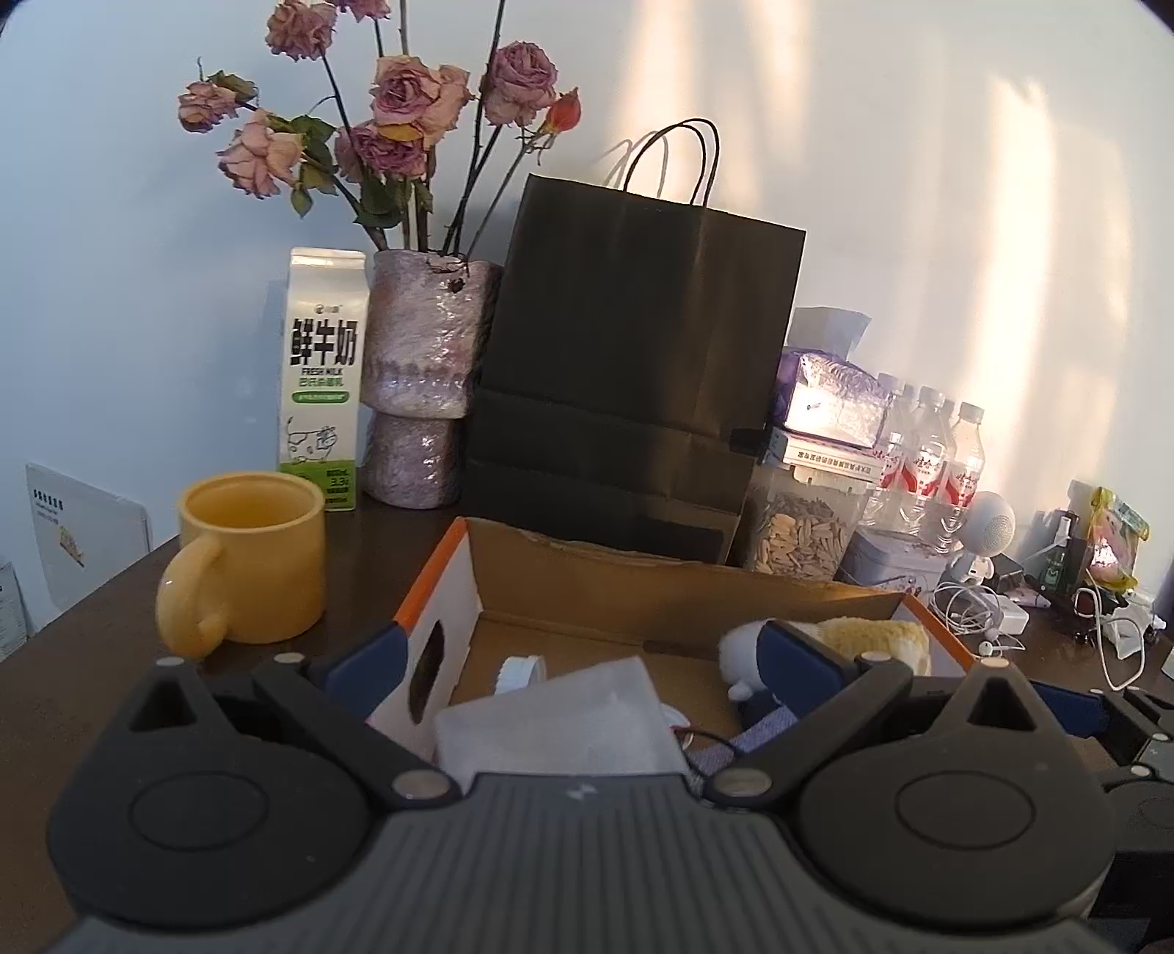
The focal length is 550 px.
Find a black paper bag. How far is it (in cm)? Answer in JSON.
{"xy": [630, 366], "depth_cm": 46.4}
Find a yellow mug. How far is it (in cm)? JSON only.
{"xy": [249, 557], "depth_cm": 25.5}
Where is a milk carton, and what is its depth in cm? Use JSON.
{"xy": [322, 382], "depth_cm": 42.2}
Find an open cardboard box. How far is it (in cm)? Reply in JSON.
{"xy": [660, 587], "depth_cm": 34.9}
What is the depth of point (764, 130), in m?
0.480
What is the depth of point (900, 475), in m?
0.539
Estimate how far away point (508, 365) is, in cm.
46.8
